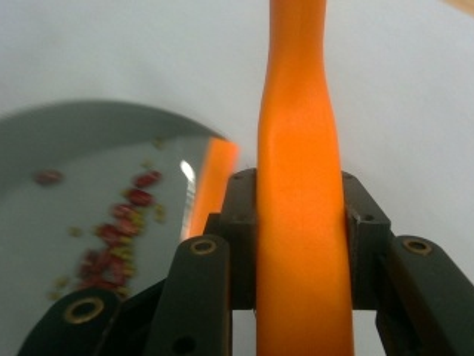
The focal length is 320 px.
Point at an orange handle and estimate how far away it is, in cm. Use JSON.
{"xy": [304, 295], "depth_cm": 7.3}
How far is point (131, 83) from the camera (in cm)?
22.9
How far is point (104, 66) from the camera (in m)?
0.238
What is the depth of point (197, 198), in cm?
18.0
